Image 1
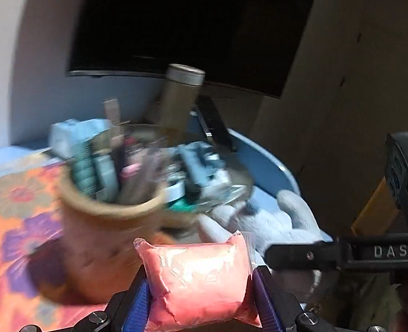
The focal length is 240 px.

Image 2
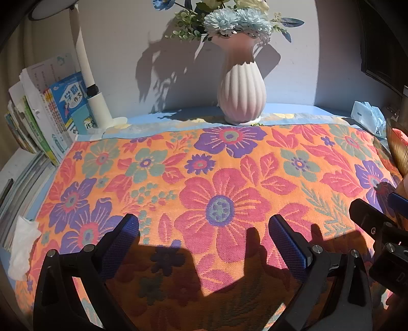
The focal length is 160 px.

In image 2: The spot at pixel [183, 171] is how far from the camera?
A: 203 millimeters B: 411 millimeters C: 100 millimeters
A: 203 millimeters
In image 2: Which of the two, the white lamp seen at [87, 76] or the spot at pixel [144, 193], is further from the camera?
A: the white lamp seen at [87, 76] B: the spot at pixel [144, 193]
A: the white lamp seen at [87, 76]
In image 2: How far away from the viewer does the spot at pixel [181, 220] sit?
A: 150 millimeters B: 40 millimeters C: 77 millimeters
A: 150 millimeters
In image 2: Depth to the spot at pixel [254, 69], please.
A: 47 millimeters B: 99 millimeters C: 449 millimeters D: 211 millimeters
D: 211 millimeters
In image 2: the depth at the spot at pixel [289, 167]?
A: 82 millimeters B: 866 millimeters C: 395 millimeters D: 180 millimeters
D: 180 millimeters
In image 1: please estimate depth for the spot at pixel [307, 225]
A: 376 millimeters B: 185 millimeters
B: 185 millimeters
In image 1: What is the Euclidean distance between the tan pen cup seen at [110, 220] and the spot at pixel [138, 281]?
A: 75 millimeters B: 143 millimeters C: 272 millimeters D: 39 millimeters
A: 75 millimeters
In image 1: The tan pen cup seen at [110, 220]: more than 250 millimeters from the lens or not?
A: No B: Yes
A: No
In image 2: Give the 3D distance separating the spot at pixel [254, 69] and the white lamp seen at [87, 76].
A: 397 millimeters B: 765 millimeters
A: 397 millimeters
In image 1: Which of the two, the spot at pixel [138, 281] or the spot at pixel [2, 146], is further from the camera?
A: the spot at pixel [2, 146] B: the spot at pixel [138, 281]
A: the spot at pixel [2, 146]
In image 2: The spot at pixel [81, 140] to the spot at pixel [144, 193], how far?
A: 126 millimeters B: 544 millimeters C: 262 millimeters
C: 262 millimeters
